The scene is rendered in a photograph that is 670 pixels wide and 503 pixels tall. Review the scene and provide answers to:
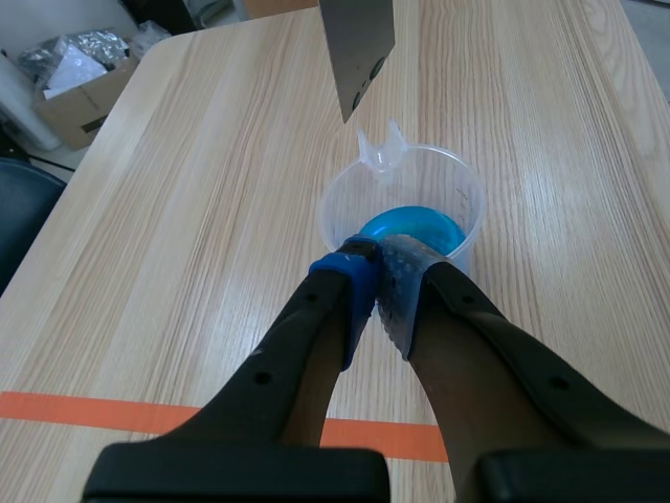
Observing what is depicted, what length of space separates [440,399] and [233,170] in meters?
0.344

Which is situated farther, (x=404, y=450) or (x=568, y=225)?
(x=568, y=225)

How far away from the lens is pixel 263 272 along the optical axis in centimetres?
32.3

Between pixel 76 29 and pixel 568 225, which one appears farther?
pixel 76 29

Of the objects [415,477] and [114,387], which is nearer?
[415,477]

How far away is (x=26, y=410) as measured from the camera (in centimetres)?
30.7

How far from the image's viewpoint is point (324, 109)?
414 mm

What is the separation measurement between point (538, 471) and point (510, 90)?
38.8 cm

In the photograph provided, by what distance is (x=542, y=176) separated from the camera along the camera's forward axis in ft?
1.014

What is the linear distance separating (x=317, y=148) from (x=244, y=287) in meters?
0.152

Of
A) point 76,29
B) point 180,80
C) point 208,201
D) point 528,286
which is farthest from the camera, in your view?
point 76,29

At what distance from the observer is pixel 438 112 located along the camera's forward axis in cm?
37.3

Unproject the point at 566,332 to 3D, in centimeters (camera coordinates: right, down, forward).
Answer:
(13.7, 4.4, 24.6)

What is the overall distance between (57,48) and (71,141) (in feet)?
1.237

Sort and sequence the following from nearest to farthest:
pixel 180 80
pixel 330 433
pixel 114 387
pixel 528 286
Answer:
pixel 330 433
pixel 528 286
pixel 114 387
pixel 180 80

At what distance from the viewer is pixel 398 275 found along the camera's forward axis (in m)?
0.113

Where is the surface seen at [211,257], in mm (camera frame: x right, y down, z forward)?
(-106, -1, 345)

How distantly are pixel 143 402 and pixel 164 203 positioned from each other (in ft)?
0.626

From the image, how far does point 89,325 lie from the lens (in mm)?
337

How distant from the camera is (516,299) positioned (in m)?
0.264

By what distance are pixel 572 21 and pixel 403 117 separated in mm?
197

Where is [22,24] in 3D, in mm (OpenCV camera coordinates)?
(-1293, -959, 1672)

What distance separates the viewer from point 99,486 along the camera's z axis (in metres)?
0.045
